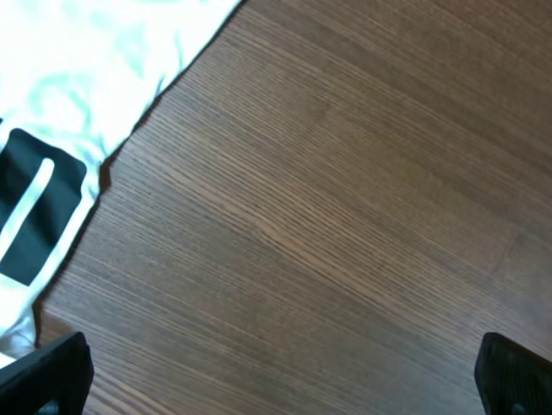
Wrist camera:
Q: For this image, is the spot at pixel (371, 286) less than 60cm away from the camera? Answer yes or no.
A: Yes.
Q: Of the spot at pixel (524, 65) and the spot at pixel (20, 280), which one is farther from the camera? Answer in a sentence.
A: The spot at pixel (524, 65) is farther.
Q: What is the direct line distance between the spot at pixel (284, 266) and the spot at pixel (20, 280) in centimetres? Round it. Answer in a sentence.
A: I get 16cm.
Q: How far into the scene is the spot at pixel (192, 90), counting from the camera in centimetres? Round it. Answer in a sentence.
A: I'd estimate 26cm.
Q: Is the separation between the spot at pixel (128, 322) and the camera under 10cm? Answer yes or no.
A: No.
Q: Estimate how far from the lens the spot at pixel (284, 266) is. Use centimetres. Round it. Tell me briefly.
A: 26cm or so.
